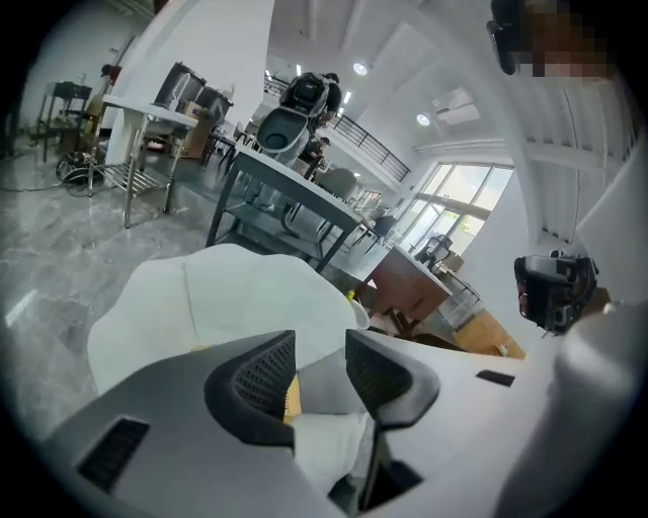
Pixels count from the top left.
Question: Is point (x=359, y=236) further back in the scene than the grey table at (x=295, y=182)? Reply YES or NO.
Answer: YES

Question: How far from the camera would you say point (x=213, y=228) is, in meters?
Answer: It's 0.760 m away.

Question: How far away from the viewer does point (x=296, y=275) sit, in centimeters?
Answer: Around 57.4 cm.

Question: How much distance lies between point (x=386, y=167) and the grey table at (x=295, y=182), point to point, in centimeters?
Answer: Just about 702.8 cm.

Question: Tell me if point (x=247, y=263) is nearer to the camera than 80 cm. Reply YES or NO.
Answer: YES

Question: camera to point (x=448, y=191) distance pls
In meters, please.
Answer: It's about 4.351 m away.

